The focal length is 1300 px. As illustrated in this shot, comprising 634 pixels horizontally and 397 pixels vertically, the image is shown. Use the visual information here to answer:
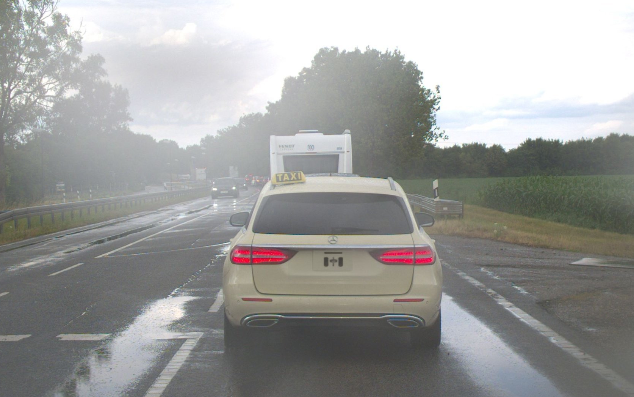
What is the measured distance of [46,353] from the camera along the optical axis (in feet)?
37.3

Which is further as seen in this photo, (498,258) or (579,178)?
(579,178)

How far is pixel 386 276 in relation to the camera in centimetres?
1007

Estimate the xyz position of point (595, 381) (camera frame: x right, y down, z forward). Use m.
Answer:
(2.05, 1.34, 9.61)

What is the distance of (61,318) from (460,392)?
6042 mm

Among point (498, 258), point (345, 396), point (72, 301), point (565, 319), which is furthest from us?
point (498, 258)

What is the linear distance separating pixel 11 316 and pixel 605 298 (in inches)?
288

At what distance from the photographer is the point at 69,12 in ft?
191

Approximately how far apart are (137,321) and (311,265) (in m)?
4.47

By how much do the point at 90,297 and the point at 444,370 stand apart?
23.9 ft

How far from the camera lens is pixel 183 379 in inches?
386

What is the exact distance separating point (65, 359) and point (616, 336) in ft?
17.5

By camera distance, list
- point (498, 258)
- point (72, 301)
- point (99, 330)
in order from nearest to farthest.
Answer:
point (99, 330), point (72, 301), point (498, 258)

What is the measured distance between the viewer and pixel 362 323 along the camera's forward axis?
9954mm

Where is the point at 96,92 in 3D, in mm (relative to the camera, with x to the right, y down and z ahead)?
(-11018, -5250, 64706)

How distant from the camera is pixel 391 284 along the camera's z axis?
10.0 metres

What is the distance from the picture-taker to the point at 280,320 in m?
10.0

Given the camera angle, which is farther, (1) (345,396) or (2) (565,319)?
(2) (565,319)

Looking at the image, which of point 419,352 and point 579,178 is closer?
point 419,352

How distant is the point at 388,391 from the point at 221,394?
50.6 inches

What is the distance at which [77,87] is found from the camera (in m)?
63.6

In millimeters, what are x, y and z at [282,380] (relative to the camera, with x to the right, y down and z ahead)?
(-265, 1385, 9967)

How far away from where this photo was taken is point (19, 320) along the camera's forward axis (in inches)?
555
